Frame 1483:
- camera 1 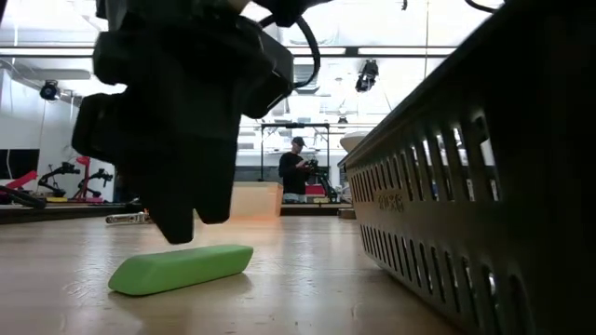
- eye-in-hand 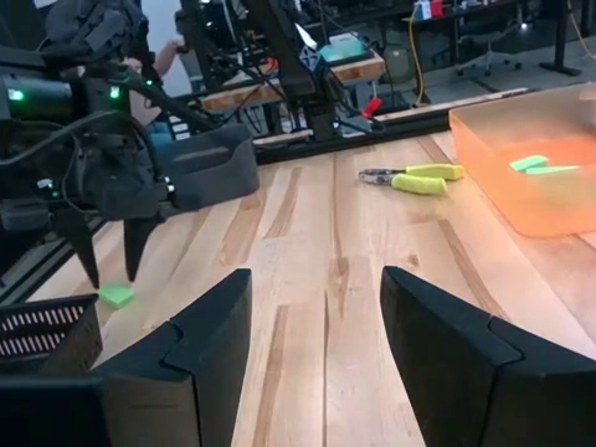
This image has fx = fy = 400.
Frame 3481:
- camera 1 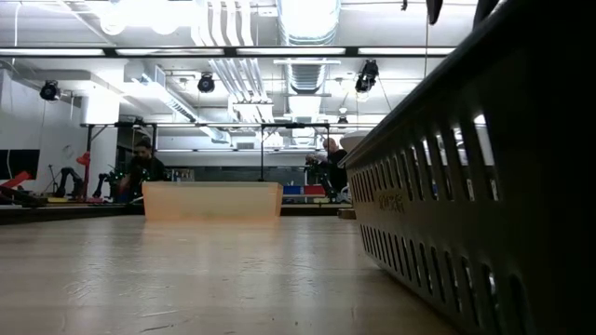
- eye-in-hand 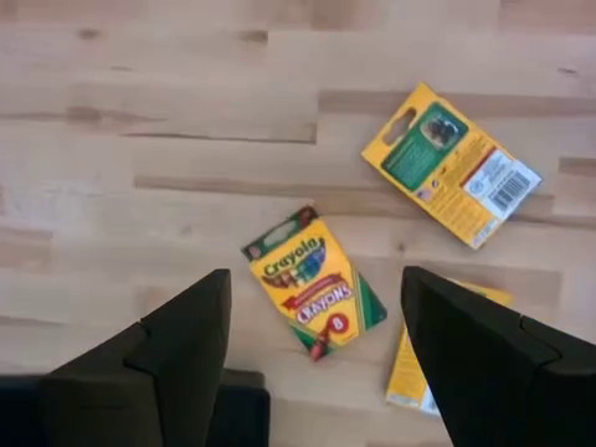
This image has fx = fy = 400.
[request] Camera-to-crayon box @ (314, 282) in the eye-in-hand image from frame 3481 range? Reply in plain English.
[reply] Roughly 331 mm.
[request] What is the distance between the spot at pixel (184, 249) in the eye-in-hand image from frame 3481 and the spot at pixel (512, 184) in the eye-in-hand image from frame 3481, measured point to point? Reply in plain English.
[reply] approx 267 mm
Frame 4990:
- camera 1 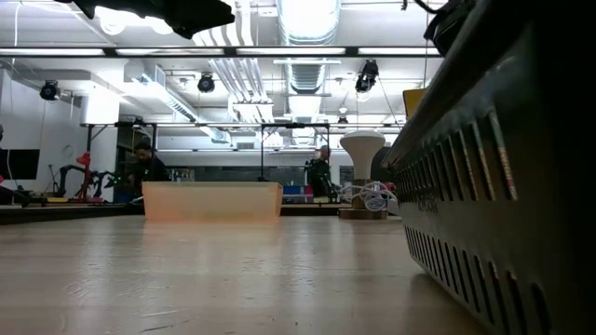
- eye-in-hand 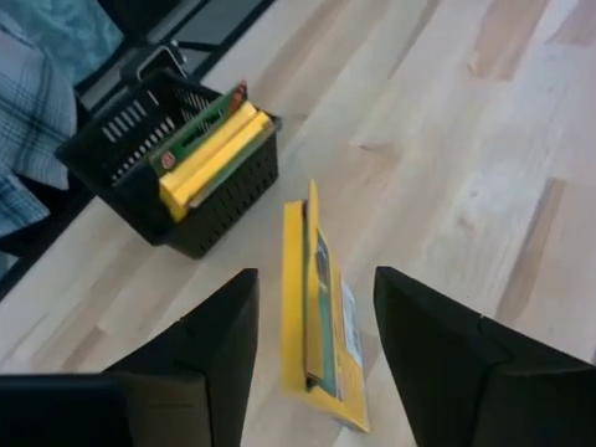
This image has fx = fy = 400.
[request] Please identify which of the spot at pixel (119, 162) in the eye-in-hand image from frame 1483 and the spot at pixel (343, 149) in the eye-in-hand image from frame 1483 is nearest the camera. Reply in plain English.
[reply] The spot at pixel (119, 162) in the eye-in-hand image from frame 1483 is closer.
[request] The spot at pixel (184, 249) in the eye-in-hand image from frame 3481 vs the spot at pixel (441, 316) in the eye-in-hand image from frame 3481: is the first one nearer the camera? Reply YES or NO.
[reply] NO
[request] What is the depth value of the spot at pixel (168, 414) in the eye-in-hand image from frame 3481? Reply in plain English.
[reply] About 62 mm from the camera.
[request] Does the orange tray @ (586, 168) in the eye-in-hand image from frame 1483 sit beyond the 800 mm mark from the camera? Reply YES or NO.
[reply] NO
